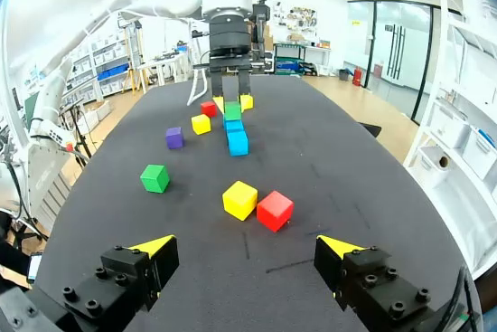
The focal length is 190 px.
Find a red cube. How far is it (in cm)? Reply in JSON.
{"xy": [275, 209], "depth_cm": 20.3}
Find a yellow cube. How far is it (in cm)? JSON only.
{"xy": [240, 198], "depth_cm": 21.5}
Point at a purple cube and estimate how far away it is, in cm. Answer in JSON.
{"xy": [173, 135], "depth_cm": 32.8}
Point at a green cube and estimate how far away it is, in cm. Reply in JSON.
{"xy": [154, 177], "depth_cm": 24.0}
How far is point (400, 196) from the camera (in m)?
0.252
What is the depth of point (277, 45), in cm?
372.1
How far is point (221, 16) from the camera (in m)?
0.248
